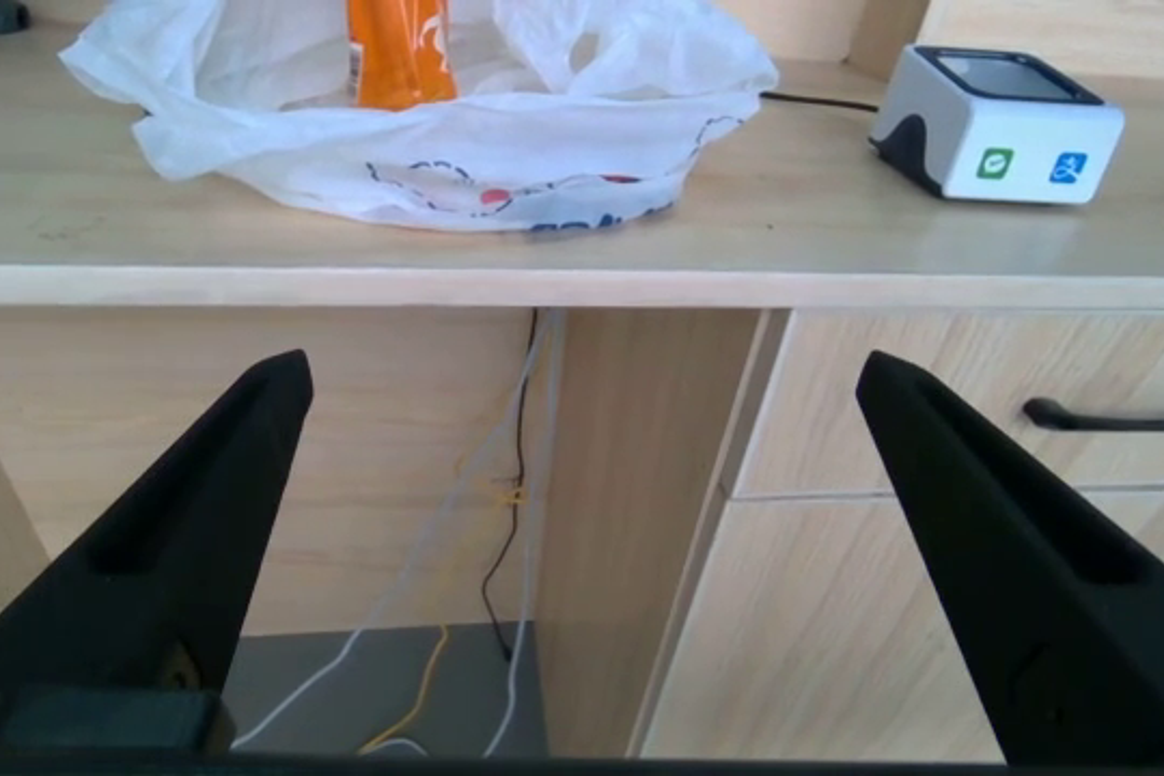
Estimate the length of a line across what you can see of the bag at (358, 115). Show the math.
Physical size ≈ 29.5 cm
Endpoints: (145, 115), (753, 115)
Apparent size = 753 − 145 = 608 px
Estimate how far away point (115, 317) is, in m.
0.820
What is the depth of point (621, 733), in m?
0.647
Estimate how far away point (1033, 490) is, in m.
0.096
